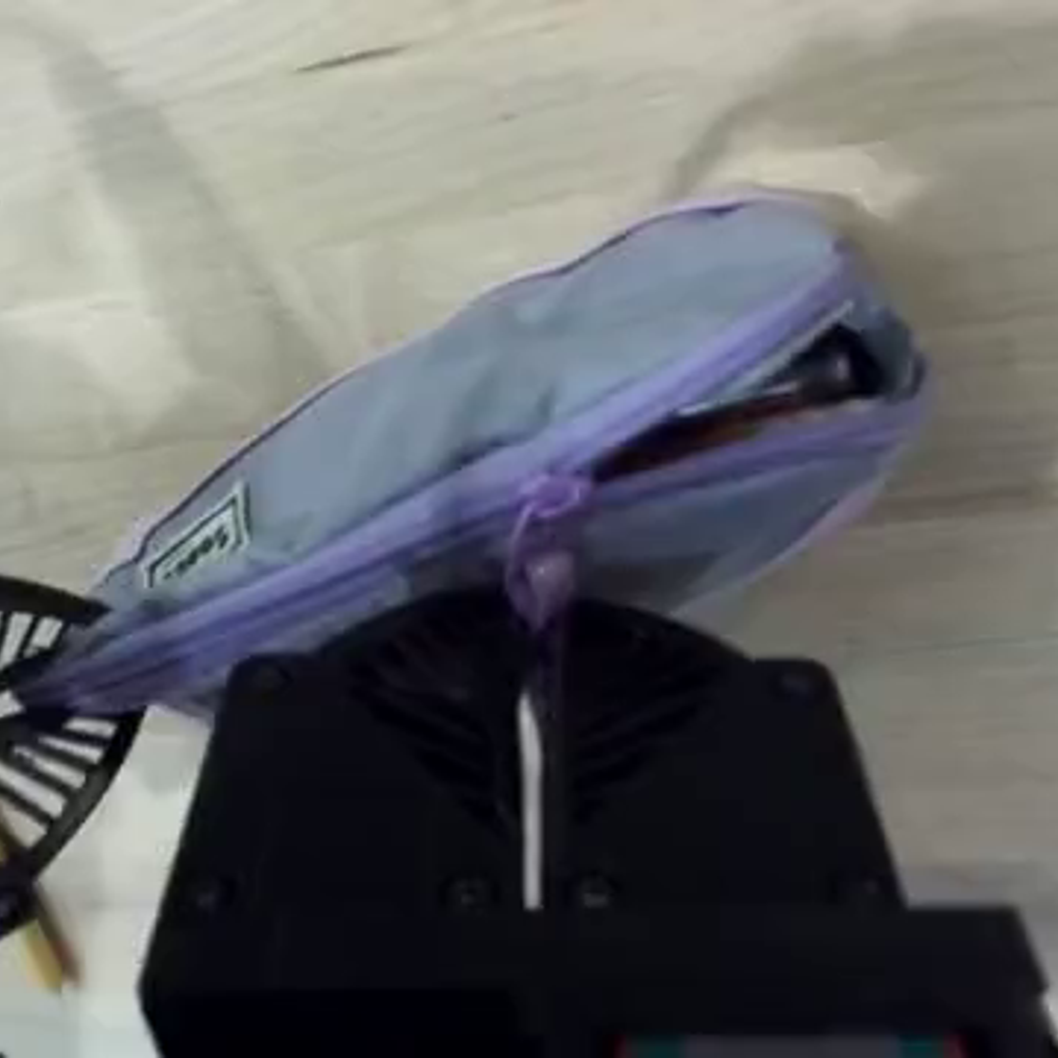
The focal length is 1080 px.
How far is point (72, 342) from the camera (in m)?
0.32
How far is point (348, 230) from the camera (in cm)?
29.0
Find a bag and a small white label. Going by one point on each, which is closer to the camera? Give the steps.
Bag: pixel (648, 415), depth: about 19.7 cm
Small white label: pixel (210, 539), depth: about 25.2 cm
Depths: 19.7 < 25.2
Closer: bag
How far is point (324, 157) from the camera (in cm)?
28.7
